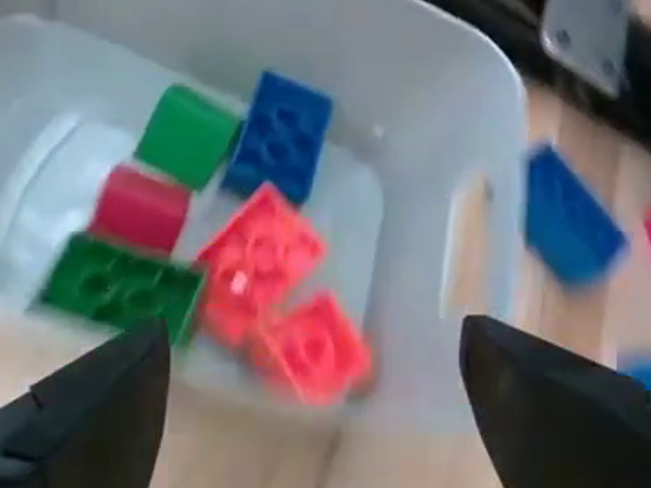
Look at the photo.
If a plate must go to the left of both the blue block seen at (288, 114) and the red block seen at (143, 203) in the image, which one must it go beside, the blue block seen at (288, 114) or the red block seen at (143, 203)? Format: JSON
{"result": "the red block"}
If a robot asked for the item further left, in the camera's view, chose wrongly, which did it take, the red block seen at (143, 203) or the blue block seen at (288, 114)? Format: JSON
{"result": "the blue block"}
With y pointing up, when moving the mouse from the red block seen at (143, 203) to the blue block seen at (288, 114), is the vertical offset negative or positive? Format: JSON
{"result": "positive"}
